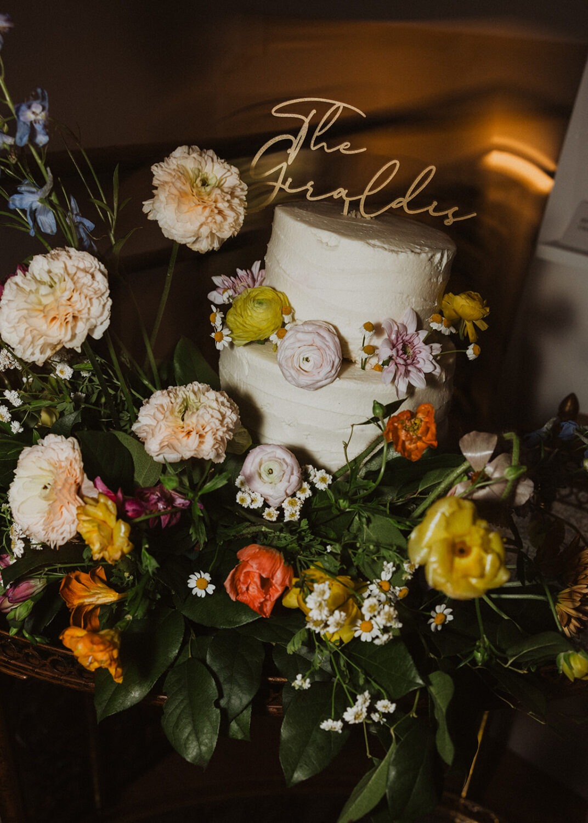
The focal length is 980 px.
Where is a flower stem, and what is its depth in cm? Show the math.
Pixel: (164, 296)
Opposite edges: (151, 349), (177, 243)
Span in pixels = √((177 - 151)² + (349 - 243)²) = 109 px
Real span ≈ 8.7 cm
Depth = focal length × real span / span in pixels = 980 × 8.7 / 109 = 78.2 cm
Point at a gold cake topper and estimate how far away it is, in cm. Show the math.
Pixel: (321, 143)
Opposite edges: (275, 136), (467, 219)
Span in pixels = √((467 - 275)² + (219 - 136)²) = 209 px
Real span ≈ 18.3 cm
Depth = focal length × real span / span in pixels = 980 × 18.3 / 209 = 85.8 cm
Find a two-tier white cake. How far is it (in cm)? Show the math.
Pixel: (348, 301)
Opposite edges: (291, 449), (382, 215)
Span in pixels = √((382 - 291)² + (449 - 215)²) = 251 px
Real span ≈ 20.7 cm
Depth = focal length × real span / span in pixels = 980 × 20.7 / 251 = 80.8 cm
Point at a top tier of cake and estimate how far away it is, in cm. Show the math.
Pixel: (354, 268)
Opposite edges: (266, 256), (446, 281)
Span in pixels = √((446 - 266)² + (281 - 256)²) = 182 px
Real span ≈ 14.9 cm
Depth = focal length × real span / span in pixels = 980 × 14.9 / 182 = 80.2 cm
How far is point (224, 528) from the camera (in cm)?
76.2
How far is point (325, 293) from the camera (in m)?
0.804
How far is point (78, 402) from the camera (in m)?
0.809
